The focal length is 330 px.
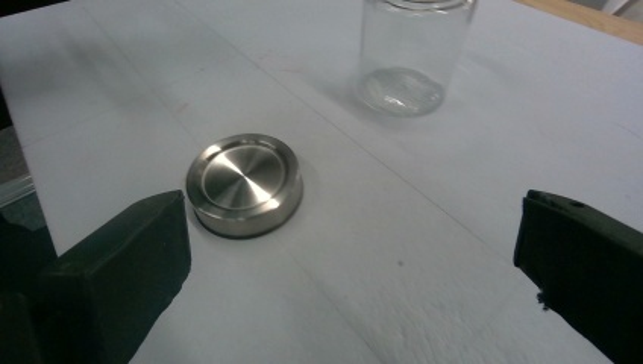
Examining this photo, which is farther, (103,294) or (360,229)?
(360,229)

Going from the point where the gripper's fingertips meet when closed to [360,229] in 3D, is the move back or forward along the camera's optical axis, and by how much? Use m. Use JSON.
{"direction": "forward", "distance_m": 0.092}

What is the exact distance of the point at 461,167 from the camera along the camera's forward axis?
233 millimetres

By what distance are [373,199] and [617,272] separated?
157mm

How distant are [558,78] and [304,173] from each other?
0.250 meters

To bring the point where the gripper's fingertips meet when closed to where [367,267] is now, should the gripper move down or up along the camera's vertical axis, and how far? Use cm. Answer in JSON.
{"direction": "down", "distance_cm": 4.3}

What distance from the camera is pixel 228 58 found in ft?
1.066

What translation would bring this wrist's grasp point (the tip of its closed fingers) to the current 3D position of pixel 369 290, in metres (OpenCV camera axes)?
(0.018, 0.053, 0.069)

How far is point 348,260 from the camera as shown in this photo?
0.630 feet

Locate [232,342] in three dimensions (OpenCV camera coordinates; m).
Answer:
(-0.045, 0.081, 0.166)

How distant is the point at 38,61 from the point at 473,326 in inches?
17.06

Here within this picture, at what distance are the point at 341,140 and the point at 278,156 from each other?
0.192 feet

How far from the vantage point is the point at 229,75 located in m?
0.307

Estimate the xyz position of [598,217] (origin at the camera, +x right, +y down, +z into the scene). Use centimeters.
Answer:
(6.1, 0.8, 7.2)

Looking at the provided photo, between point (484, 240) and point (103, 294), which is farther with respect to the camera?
point (484, 240)

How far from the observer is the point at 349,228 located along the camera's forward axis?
0.673 ft

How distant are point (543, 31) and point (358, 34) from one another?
196mm

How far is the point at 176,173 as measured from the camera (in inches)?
9.24

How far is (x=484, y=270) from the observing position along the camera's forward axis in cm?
18.6

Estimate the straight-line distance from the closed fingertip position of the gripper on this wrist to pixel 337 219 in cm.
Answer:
9.9

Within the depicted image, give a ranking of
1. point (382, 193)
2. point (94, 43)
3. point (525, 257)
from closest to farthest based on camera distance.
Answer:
point (525, 257)
point (382, 193)
point (94, 43)

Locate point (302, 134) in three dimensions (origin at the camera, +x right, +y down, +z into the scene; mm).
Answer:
(-14, -37, 257)

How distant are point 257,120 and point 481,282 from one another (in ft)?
0.643

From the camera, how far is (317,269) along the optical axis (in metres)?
0.189

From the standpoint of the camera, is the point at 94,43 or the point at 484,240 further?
the point at 94,43

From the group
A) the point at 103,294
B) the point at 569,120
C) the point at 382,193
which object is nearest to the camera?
the point at 103,294

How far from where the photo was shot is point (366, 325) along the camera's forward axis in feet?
0.558
